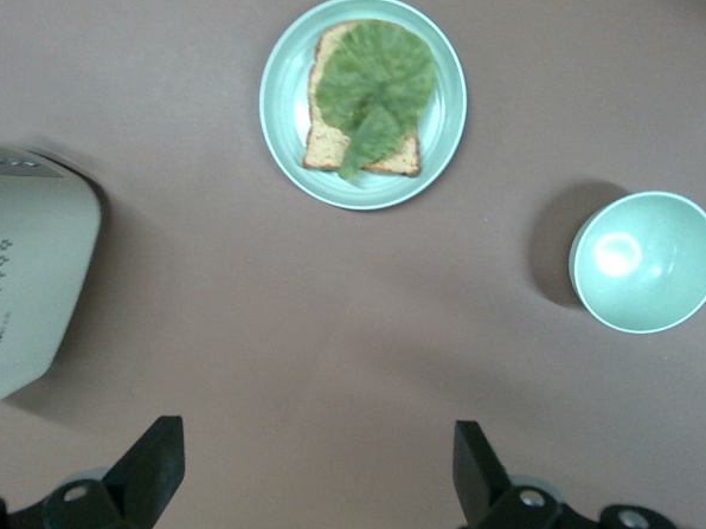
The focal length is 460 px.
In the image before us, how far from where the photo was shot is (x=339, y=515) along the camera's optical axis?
0.541m

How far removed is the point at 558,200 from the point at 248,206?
0.325 metres

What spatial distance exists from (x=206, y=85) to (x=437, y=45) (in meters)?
0.234

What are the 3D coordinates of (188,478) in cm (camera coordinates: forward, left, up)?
(53.9, 19.6, -25.6)

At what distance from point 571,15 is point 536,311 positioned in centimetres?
29.8

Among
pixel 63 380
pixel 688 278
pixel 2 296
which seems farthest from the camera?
pixel 63 380

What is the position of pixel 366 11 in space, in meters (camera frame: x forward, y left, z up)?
(0.437, -0.013, 0.240)

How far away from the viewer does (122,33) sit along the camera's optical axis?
463mm

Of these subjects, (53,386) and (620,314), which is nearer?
(620,314)

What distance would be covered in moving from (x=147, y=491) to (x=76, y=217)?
0.393m

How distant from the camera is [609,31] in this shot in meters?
0.451

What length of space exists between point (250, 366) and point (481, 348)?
258 mm

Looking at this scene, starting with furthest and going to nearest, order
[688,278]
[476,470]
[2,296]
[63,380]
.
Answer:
[63,380]
[688,278]
[2,296]
[476,470]

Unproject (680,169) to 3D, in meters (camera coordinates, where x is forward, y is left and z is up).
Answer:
(0.470, -0.335, 0.097)

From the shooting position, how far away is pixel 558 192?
47.7 centimetres

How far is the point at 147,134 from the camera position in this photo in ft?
1.569

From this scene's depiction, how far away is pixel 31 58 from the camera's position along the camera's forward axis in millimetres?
469

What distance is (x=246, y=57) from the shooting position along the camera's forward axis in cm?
46.4

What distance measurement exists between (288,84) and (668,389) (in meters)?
0.525

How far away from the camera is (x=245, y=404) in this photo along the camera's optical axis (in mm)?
522

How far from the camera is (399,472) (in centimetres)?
53.0

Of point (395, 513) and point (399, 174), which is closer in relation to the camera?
point (399, 174)
